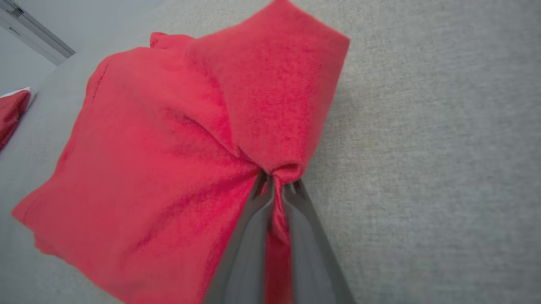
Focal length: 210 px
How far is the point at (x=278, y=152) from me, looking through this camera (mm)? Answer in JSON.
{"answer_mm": 88}

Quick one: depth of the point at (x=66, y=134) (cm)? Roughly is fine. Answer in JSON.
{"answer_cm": 23}

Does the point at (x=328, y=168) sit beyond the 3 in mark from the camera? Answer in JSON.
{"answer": true}

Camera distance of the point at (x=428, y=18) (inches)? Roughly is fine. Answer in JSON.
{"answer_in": 5}

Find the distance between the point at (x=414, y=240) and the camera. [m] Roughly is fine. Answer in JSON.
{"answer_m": 0.09}

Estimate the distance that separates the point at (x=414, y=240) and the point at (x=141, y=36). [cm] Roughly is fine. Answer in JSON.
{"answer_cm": 36}

